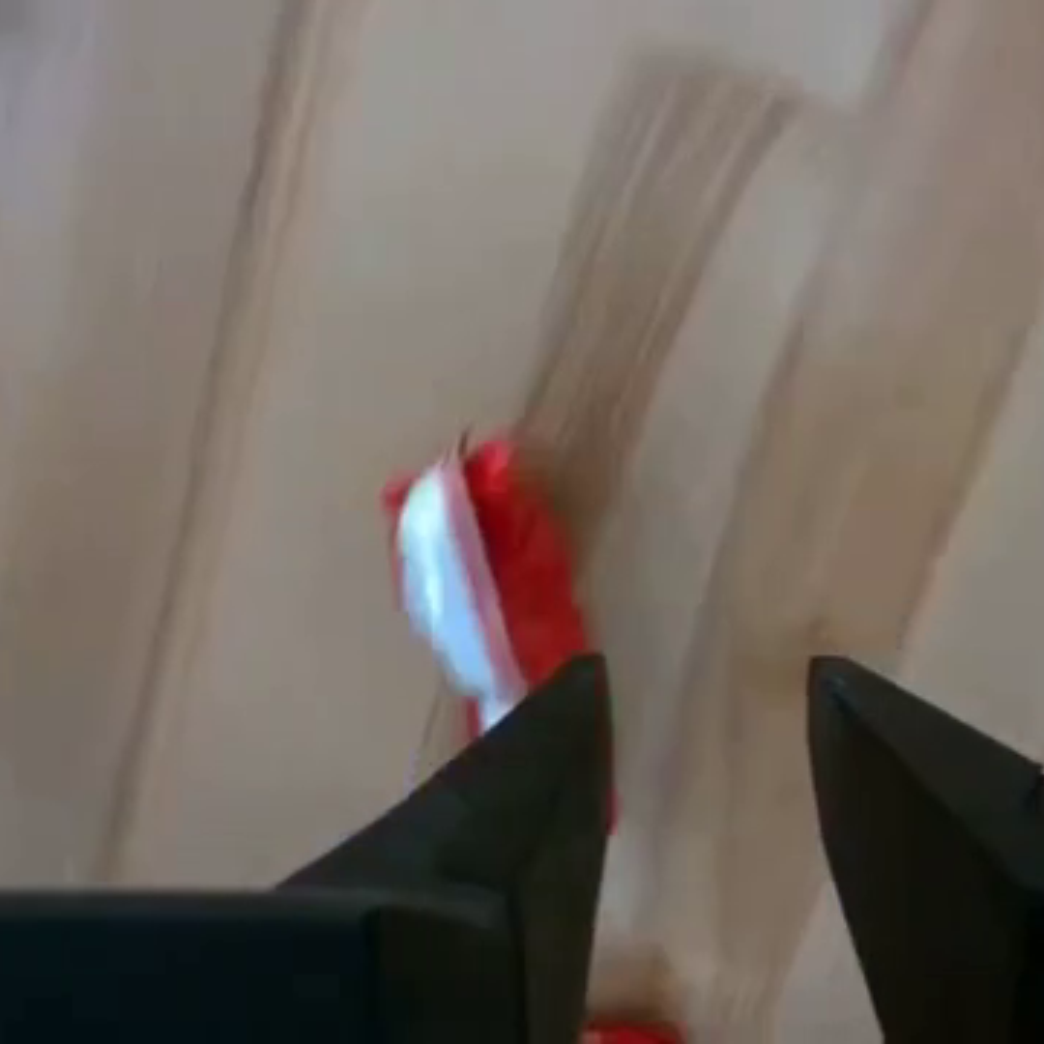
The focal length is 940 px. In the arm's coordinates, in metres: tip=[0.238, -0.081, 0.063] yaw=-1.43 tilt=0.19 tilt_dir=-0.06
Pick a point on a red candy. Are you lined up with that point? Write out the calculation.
Red candy: pixel (488, 607)
Where the gripper would land: (666, 570)
Offset right in the picture: about -0.032 m
Offset up in the picture: about -0.002 m
Picture right, in the arm's axes = (cos(yaw), sin(yaw)) = (cos(-1.43), sin(-1.43)) = (0.140, -0.990)
Picture up, in the arm's axes = (-sin(yaw), cos(yaw)) = (0.990, 0.140)
Move = offset right * picture right + offset up * picture up = -0.032 * (0.140, -0.990) + (-0.002) * (0.990, 0.140) = (-0.006, 0.031) m
Goal = tip + move = (0.238, -0.081) + (-0.006, 0.031) = (0.232, -0.050) m
Distance to move = sqrt((-0.006)^2 + 0.031^2) = 0.032 m
Lined up (within 0.02 m)? 0.032 >= 0.02, so no
